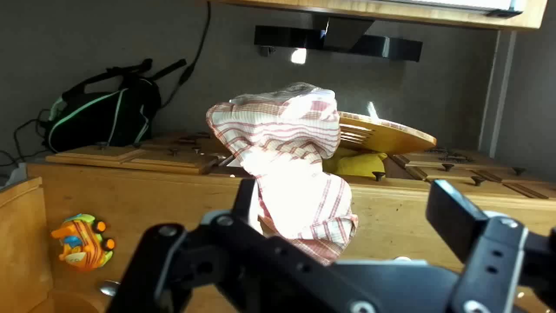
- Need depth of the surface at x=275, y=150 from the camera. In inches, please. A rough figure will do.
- 26 inches
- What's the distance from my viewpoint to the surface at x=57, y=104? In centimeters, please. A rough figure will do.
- 104 centimeters
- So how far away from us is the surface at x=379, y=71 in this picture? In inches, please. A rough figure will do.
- 51 inches
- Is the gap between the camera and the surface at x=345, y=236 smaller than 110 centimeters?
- yes
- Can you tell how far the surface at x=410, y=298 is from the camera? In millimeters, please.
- 83 millimeters
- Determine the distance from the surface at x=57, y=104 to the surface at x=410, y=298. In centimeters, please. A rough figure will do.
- 125 centimeters
